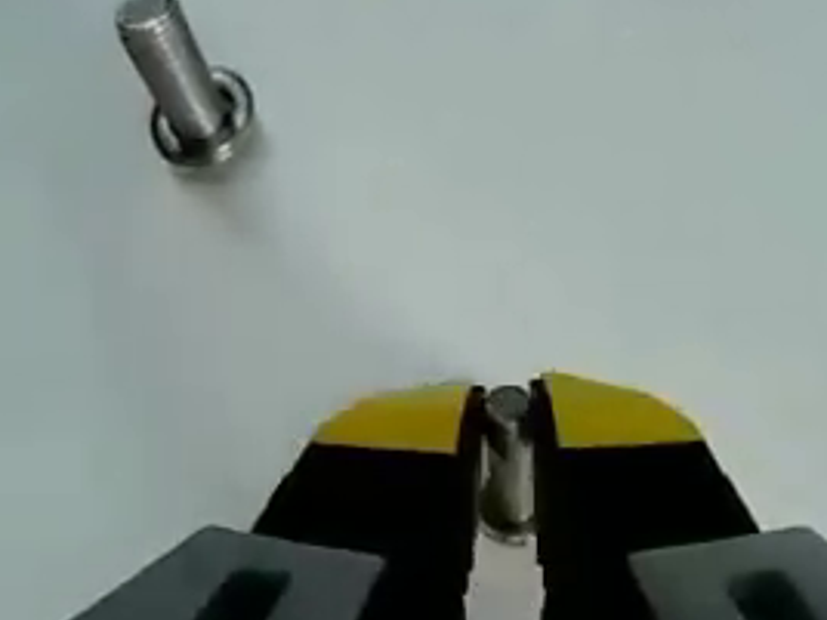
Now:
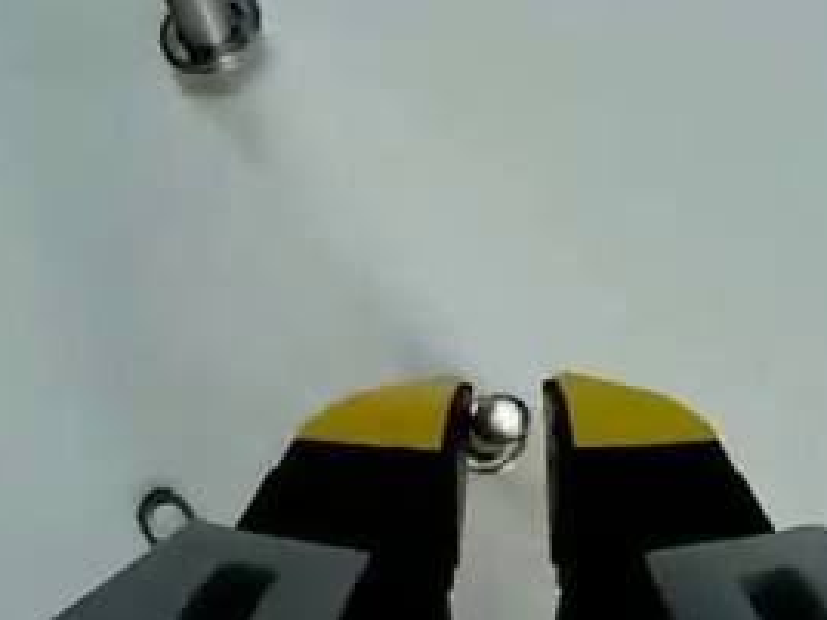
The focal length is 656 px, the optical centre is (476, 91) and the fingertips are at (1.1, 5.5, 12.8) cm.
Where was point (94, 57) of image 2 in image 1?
[82, 140]
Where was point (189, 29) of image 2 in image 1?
[179, 121]
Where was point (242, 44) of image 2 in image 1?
[235, 132]
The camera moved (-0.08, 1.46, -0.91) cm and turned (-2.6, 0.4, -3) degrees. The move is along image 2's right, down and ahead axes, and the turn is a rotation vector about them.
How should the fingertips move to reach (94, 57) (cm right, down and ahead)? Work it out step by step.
In image 1: (82, 140)
Lens distortion: too large to triangulate
Depth by eye ≈ 21.3 cm
Right of the camera ≈ -14.2 cm
Down from the camera ≈ -1.3 cm
Offset = (right, down, depth) − fingertips = (-14.2, -1.3, 21.3) − (1.1, 5.5, 12.8) = (-15.3, -6.8, 8.5) cm
Would closing now pinch that exact spot? no
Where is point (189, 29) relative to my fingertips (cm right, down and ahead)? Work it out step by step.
In image 1: (179, 121)
Lens distortion: too large to triangulate
Depth by eye ≈ 19.0 cm
Right of the camera ≈ -8.9 cm
Down from the camera ≈ -1.9 cm
Offset = (right, down, depth) − fingertips = (-8.9, -1.9, 19.0) − (1.1, 5.5, 12.8) = (-10.0, -7.4, 6.2) cm
Would closing now pinch that exact spot? no
